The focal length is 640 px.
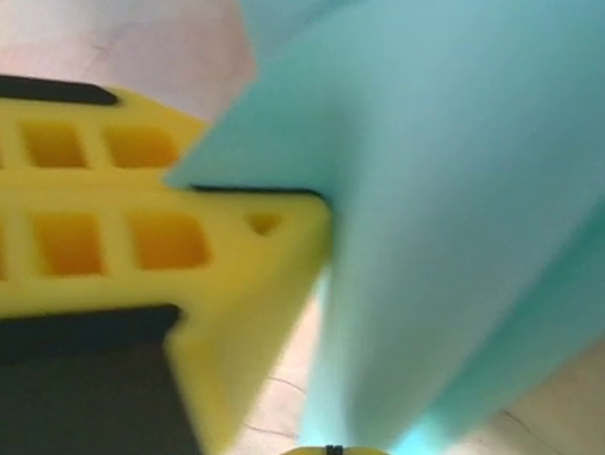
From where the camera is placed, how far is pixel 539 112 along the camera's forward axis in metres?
0.070

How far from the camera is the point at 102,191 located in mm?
83

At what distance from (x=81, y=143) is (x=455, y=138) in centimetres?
5.1

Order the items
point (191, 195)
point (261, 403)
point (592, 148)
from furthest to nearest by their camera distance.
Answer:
point (261, 403) → point (191, 195) → point (592, 148)

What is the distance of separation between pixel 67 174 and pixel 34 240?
0.012m

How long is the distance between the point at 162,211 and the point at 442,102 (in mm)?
38

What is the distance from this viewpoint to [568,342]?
0.078 metres

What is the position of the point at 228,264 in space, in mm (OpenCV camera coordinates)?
(-9, 5, 80)

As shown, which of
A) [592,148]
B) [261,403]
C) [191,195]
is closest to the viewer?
[592,148]

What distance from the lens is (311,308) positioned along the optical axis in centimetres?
12.1

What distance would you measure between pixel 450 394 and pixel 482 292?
18 millimetres

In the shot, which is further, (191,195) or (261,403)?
(261,403)

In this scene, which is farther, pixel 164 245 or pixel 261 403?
pixel 261 403

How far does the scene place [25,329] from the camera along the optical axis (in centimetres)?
6.5

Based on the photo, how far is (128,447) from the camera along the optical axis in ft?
0.263

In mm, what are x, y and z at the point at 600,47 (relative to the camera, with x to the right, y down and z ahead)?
(30, -18, 63)

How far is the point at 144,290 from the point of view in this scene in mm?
73

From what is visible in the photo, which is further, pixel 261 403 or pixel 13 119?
pixel 261 403

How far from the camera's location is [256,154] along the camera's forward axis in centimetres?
9.0

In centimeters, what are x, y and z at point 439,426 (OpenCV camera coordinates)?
(2.1, 3.0, 9.4)

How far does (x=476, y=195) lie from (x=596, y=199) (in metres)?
0.015

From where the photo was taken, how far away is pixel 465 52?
0.246 feet
